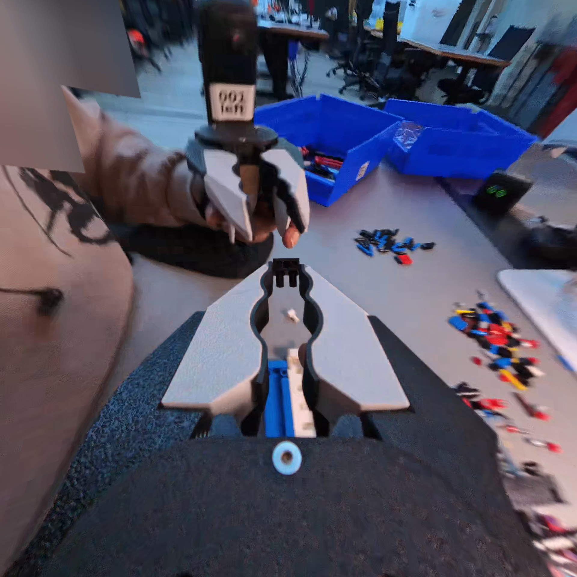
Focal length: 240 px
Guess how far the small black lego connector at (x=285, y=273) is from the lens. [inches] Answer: Estimated at 5.9 inches.
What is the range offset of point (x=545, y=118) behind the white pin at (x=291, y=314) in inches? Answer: 128.6 inches.
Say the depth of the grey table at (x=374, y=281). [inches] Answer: 13.4 inches from the camera.
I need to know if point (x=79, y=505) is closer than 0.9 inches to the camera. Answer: no
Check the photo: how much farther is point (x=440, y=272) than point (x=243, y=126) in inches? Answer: About 5.4 inches.
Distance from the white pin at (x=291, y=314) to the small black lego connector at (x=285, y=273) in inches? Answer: It comes to 5.4 inches.
